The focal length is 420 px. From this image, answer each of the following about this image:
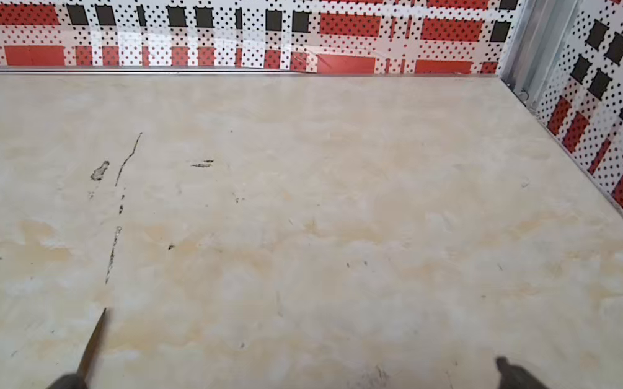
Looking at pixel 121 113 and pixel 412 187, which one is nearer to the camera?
pixel 412 187

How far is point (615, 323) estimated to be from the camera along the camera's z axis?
23.6 cm

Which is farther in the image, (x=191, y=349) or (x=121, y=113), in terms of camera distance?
(x=121, y=113)

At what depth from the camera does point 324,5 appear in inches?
17.27

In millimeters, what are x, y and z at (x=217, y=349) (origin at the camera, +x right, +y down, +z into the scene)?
(-48, 73, 213)

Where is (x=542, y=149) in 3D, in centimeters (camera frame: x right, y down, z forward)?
(18.4, -3.5, 34.6)

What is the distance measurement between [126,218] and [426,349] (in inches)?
7.73

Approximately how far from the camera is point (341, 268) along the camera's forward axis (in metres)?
0.25

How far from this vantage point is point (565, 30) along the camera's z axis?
427 mm

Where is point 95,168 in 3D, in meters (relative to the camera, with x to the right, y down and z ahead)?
(-0.165, -0.019, 0.306)

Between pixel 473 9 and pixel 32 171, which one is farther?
pixel 473 9

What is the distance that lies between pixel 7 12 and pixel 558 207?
21.77 inches

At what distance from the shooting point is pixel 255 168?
1.031ft

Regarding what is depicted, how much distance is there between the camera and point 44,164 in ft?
1.01

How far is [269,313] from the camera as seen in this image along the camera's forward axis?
22.9cm

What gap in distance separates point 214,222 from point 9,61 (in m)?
0.38

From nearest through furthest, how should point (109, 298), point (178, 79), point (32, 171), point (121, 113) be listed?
point (109, 298) → point (32, 171) → point (121, 113) → point (178, 79)

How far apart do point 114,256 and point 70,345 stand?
5.4 cm

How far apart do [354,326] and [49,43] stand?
45.1 centimetres

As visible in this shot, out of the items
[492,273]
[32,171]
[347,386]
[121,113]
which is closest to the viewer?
[347,386]

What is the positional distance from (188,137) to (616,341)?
302 mm

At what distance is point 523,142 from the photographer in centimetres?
35.3

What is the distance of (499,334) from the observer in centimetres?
22.7
